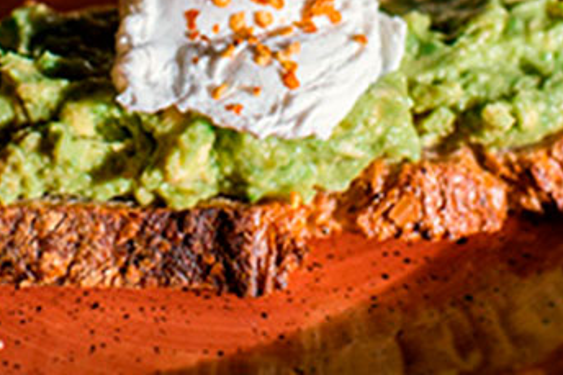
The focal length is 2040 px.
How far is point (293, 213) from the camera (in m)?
0.426
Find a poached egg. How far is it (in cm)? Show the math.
Position in the image: (252, 31)
Edge pixels: (121, 18), (403, 45)
Size in pixels = √((403 − 121)² + (45 − 18)²) = 283 px
True size ≈ 6.0 cm
Depth = focal length × true size / size in pixels = 2040 × 6.0 / 283 = 43.3 cm
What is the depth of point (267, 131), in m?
0.415
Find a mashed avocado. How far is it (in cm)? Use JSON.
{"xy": [189, 159], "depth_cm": 41.5}
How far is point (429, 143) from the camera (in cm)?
44.2
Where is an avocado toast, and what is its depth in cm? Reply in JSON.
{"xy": [210, 187], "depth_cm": 42.2}
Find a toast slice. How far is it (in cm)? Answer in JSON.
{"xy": [210, 225], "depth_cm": 42.4}
